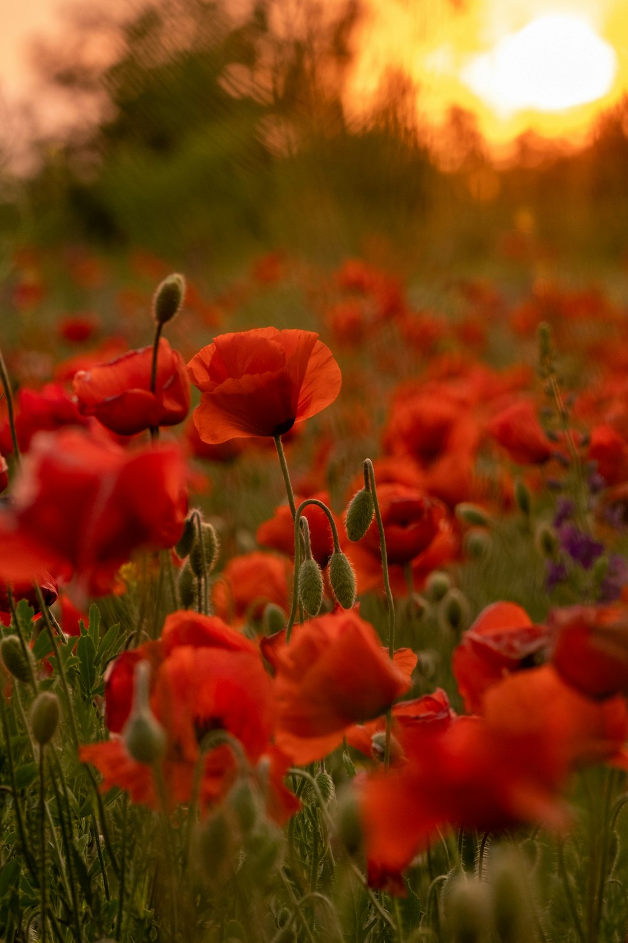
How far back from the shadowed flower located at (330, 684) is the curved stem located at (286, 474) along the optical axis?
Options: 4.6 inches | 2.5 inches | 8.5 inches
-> 4.6 inches
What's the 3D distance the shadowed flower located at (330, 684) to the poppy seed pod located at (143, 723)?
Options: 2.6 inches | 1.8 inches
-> 2.6 inches
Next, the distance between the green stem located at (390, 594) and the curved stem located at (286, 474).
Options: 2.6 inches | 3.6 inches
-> 2.6 inches
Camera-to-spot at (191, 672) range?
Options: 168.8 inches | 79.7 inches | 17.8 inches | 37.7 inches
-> 17.8 inches
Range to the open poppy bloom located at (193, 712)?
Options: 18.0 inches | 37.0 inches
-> 18.0 inches
